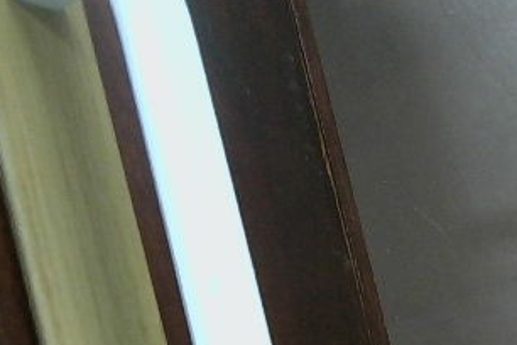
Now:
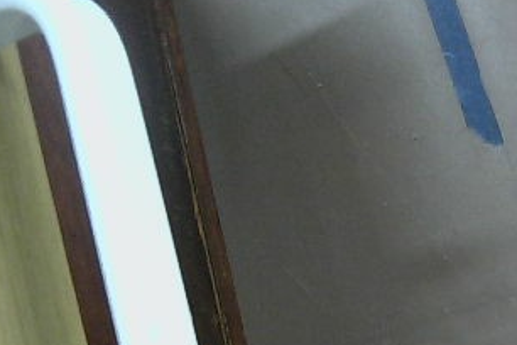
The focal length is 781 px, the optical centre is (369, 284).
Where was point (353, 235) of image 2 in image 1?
[491, 170]
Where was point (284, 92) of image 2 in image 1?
[412, 22]
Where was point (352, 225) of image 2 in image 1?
[489, 160]
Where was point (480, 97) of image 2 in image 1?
out of view
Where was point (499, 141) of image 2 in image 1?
out of view
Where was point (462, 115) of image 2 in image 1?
out of view
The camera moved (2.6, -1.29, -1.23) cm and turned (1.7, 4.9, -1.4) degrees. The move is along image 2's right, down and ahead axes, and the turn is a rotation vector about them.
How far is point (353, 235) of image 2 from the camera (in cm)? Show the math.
Same point in image 1: (491, 170)
Lens distortion: small
With the camera's turn undone = (491, 170) rotated by (-1.7, -4.9, 1.4) degrees = (425, 197)
Parallax in x = 425 - 353 = 72 px
Pixels from centre = 425 - 369 = 56 px
Depth = (focal length * move right - pixels from centre * move ahead) / parallax = (781 * 2.6 - 56 * (-1.23)) / 72 = (2030.6 - (-68.88)) / 72 = 2099.48 / 72 = 29.2 cm
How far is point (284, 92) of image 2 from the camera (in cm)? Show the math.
Same point in image 1: (412, 22)
Lens distortion: small
With the camera's turn undone = (412, 22) rotated by (-1.7, -4.9, 1.4) degrees = (351, 48)
Parallax in x = 351 - 284 = 67 px
Pixels from centre = 351 - 369 = -18 px
Depth = (focal length * move right - pixels from centre * move ahead) / parallax = (781 * 2.6 - (-18) * (-1.23)) / 67 = (2030.6 - 22.14) / 67 = 2008.46 / 67 = 30.0 cm
